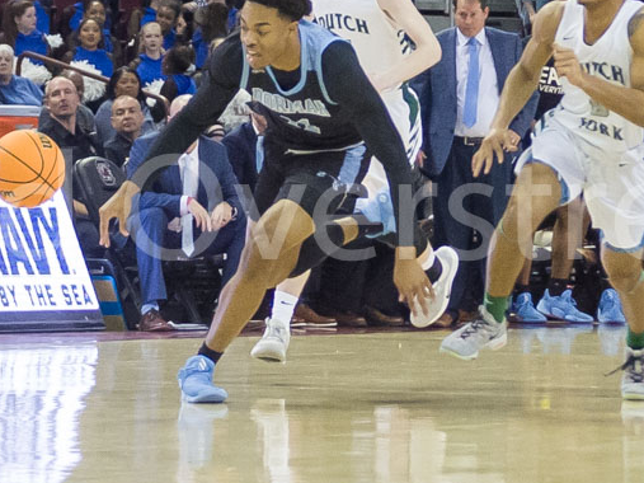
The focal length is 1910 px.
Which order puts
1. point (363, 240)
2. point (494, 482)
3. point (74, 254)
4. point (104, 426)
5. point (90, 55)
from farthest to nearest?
point (90, 55), point (74, 254), point (363, 240), point (104, 426), point (494, 482)

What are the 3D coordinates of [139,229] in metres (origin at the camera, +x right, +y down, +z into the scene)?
(-1.13, -0.07, 11.83)

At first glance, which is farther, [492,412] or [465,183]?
[465,183]

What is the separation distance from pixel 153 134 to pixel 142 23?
3.28m

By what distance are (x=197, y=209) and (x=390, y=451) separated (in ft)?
20.2

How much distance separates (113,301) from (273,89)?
5378 mm

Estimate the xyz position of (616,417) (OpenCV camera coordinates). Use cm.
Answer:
(99, 59, 649)

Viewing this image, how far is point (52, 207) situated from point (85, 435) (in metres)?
6.16

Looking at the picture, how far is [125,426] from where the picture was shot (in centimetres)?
609

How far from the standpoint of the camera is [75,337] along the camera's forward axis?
11020mm

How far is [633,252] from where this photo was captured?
712 cm

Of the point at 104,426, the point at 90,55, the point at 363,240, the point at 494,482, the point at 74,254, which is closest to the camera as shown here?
the point at 494,482

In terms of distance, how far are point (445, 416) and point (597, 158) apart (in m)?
1.24

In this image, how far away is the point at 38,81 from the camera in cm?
1451

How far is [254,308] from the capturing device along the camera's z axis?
6.89m

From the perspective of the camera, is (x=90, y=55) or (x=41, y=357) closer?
(x=41, y=357)

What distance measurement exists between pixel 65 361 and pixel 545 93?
16.8 ft

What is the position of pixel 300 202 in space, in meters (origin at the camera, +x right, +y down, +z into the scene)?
(-0.08, -0.14, 6.74)

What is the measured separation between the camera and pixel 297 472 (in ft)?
16.2

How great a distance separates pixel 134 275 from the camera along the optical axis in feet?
39.8

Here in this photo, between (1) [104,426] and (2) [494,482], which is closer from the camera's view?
(2) [494,482]

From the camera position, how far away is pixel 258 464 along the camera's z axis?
509cm

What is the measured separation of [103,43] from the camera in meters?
15.0
